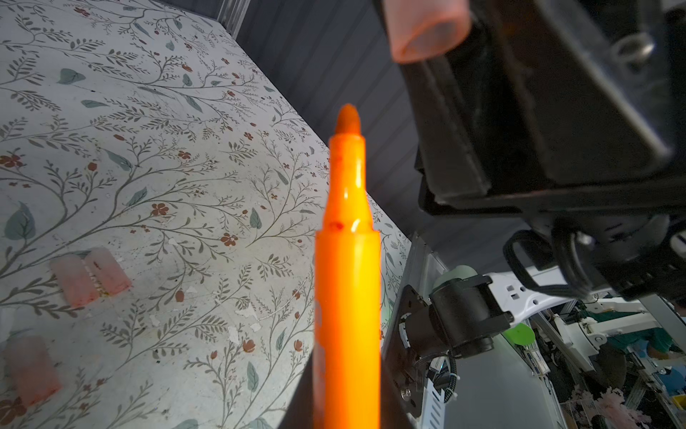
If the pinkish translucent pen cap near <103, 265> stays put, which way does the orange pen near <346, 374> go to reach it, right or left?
left
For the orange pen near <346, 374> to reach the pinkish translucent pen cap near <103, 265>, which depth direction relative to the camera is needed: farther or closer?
farther
